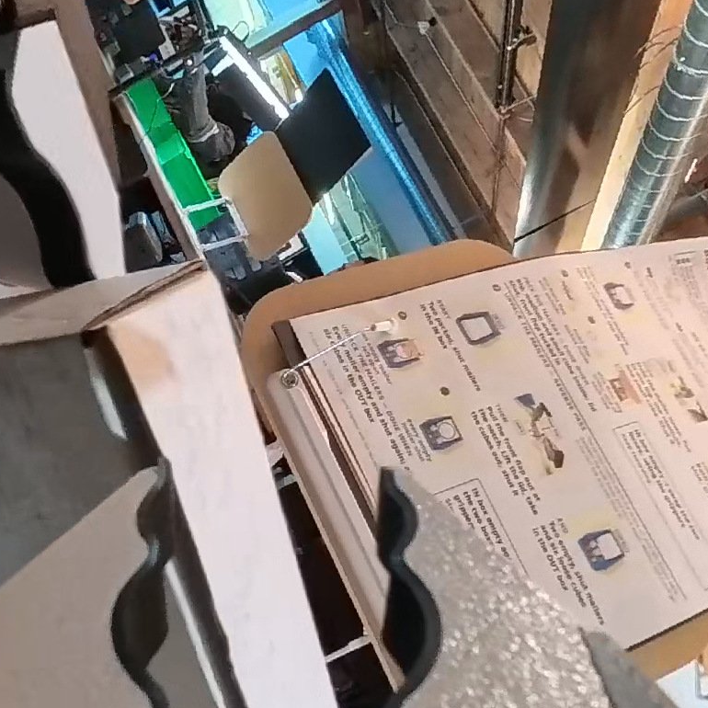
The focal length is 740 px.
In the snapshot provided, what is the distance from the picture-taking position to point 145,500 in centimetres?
11.2

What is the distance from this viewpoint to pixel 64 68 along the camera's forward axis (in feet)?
0.647

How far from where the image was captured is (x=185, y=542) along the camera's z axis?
159 millimetres

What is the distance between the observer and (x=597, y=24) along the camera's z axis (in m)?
3.682

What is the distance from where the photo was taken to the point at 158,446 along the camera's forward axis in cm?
15.3

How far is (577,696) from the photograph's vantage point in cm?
7.8

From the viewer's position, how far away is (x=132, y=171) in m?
2.363
